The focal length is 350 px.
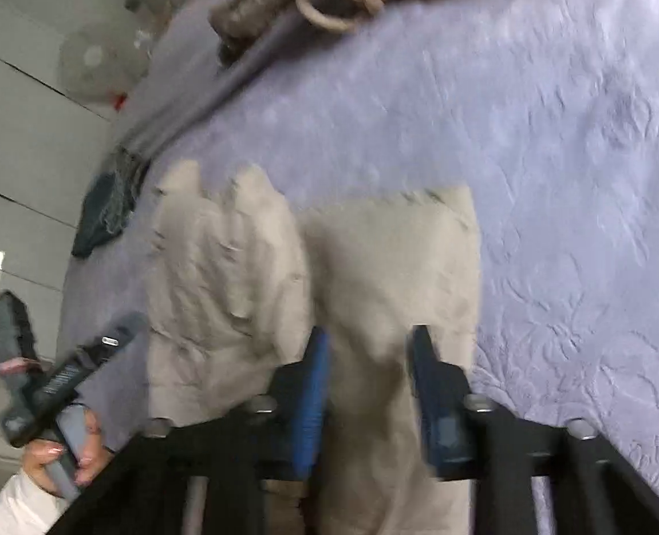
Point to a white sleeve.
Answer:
(4, 528)

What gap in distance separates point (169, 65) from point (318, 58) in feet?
2.334

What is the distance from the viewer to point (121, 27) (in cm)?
120.0

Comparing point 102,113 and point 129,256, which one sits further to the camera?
point 102,113

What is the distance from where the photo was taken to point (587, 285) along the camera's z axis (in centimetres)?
17.4

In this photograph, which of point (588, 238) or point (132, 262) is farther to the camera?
point (132, 262)

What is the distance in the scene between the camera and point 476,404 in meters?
0.077

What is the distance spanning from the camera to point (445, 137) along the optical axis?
26.9 centimetres

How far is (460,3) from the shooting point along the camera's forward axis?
30.6 centimetres

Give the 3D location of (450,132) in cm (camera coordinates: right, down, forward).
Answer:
(10.1, -11.4, 26.7)

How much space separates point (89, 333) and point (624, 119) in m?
0.967

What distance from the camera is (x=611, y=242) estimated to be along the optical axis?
0.168m

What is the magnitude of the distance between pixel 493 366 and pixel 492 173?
0.141m

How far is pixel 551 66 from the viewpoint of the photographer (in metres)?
0.213

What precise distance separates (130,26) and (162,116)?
115.3cm

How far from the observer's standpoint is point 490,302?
0.213 meters

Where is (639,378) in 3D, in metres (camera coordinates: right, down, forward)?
(0.179, 0.071, 0.137)

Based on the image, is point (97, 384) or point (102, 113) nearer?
point (97, 384)
